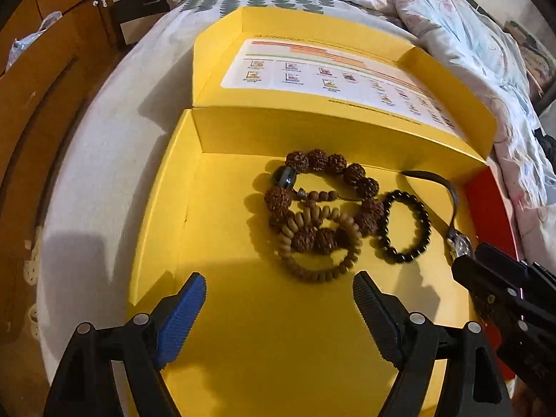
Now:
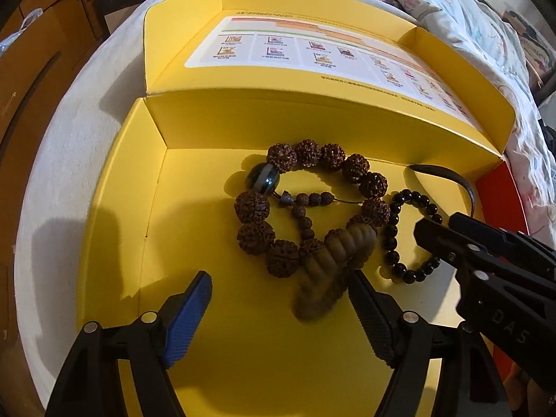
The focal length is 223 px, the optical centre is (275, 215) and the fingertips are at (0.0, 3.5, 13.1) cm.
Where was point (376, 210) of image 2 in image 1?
[372, 207]
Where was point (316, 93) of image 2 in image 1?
[324, 113]
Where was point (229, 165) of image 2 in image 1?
[255, 167]
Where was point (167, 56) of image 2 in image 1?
[205, 75]
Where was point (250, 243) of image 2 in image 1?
[274, 225]
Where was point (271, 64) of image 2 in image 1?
[290, 89]
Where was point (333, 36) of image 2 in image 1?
[339, 60]
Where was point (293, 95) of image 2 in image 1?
[306, 114]
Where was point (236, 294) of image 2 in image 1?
[261, 269]
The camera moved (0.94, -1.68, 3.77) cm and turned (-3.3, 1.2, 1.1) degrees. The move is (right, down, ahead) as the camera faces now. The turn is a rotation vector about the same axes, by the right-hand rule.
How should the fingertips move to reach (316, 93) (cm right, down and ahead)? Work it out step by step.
Same point in image 1: (324, 113)
Lens distortion: too large to triangulate
Depth ≈ 11.3 cm
Right of the camera ≈ 2.4 cm
Down from the camera ≈ -7.1 cm
Offset = (right, down, depth) − fingertips = (2.4, -7.1, 11.3) − (0.0, 3.5, 13.1) = (2.4, -10.6, -1.8) cm
Would closing now pinch that exact spot? no
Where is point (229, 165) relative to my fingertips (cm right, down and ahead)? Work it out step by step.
Same point in image 1: (255, 167)
Lens distortion: small
Corrected for the turn = (255, 167) rotated by (3.3, -1.2, -1.1) degrees = (249, 154)
Shift in x = 249 − 229 = 20 px
Pixels from centre = 249 − 275 = -26 px
Depth = (focal length × move right − pixels from centre × move ahead) ÷ shift = (223 × 0.94 − (-26) × 3.77) ÷ 20 = (209.62 − (-98.02)) ÷ 20 = 307.64 ÷ 20 = 15.4 cm
Right of the camera ≈ -3.3 cm
Down from the camera ≈ -3.6 cm
Offset = (right, down, depth) − fingertips = (-3.3, -3.6, 15.4) − (0.0, 3.5, 13.1) = (-3.3, -7.1, 2.3) cm
Would closing now pinch that exact spot? no
